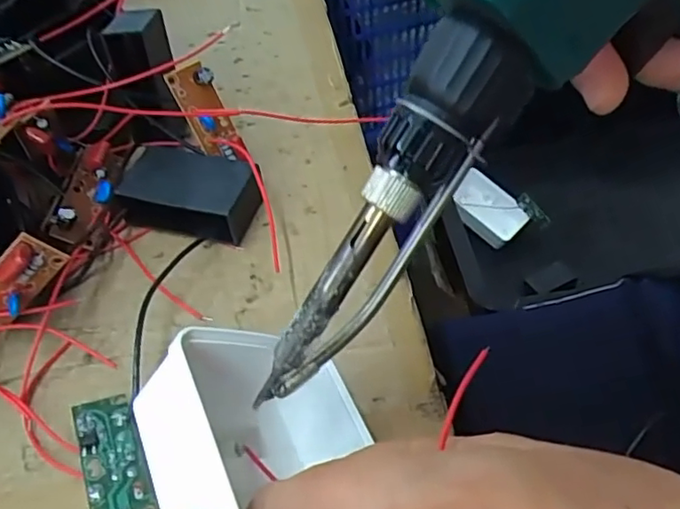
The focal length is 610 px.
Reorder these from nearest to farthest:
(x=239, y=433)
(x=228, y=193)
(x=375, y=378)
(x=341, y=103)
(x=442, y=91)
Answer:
(x=442, y=91)
(x=239, y=433)
(x=375, y=378)
(x=228, y=193)
(x=341, y=103)

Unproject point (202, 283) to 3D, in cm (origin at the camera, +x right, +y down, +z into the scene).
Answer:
(-5.0, 1.0, 22.0)

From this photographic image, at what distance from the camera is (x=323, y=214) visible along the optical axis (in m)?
0.237

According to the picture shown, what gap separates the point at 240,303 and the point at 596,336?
0.277 meters

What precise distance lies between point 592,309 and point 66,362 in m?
0.344

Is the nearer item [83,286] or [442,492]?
[442,492]

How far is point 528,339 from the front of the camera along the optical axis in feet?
1.352

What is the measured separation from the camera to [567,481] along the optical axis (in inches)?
3.73

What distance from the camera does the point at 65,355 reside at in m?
0.205

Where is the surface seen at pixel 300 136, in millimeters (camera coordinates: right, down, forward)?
(-17, -51, 263)

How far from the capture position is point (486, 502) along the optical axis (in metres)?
0.089

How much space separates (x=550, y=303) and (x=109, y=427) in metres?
0.343

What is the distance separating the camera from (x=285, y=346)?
5.81 inches

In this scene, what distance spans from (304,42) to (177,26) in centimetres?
6.8

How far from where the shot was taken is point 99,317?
0.701 feet

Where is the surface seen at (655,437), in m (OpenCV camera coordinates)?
(0.172, 0.100, 0.332)

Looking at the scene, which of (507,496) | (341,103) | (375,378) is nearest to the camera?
(507,496)

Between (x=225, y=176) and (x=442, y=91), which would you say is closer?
(x=442, y=91)

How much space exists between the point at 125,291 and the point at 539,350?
0.281m

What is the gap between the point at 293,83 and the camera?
285 mm

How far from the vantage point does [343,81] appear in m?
0.289

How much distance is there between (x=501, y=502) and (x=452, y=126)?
76 millimetres

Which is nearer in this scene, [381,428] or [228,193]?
[381,428]
